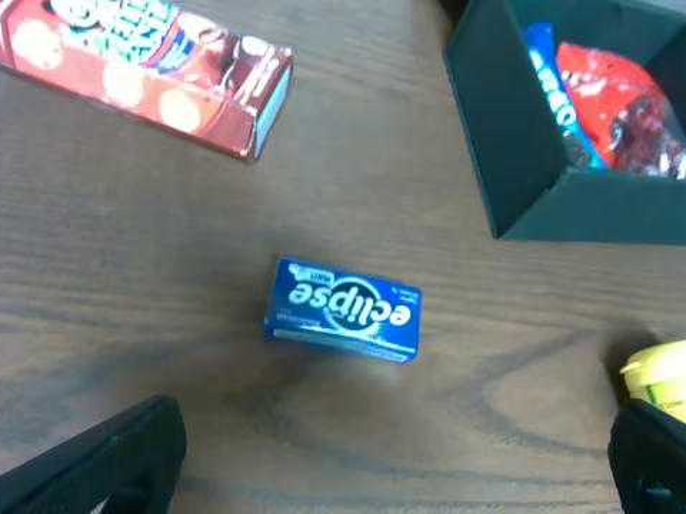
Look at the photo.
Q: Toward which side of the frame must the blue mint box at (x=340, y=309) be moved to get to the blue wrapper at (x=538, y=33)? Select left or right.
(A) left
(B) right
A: B
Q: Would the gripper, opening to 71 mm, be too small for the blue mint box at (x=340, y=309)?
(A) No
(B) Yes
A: A
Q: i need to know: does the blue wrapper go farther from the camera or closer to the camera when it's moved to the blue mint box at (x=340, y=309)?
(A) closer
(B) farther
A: A
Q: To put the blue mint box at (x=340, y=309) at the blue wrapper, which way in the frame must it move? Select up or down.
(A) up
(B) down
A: A
